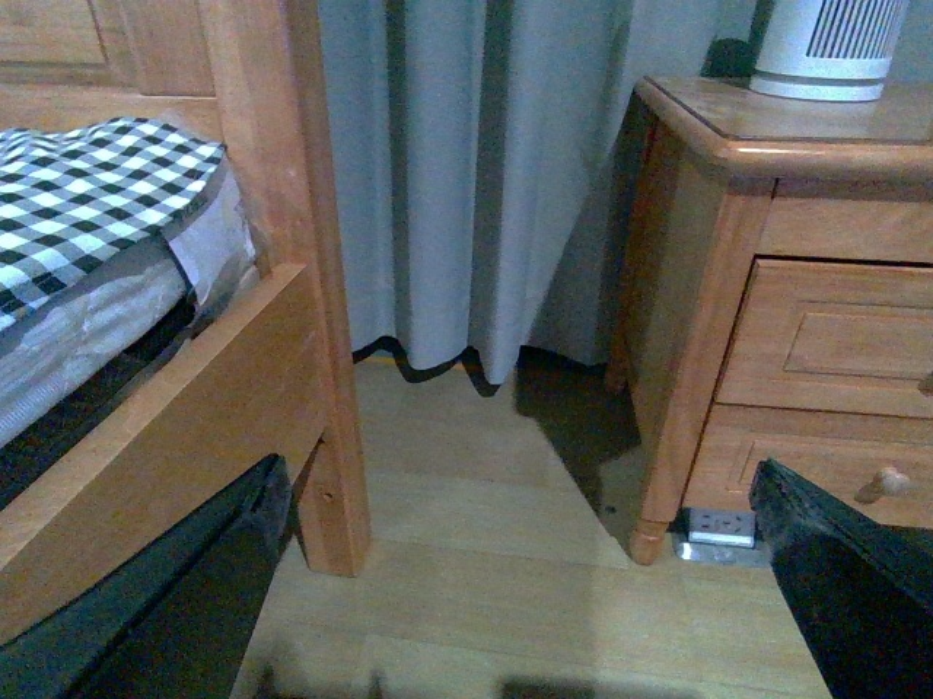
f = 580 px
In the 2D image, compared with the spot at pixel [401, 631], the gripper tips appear higher.
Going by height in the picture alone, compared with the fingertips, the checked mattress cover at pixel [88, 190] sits higher.
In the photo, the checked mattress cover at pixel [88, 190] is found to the left of the gripper.
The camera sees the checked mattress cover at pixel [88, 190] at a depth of 318 millimetres.
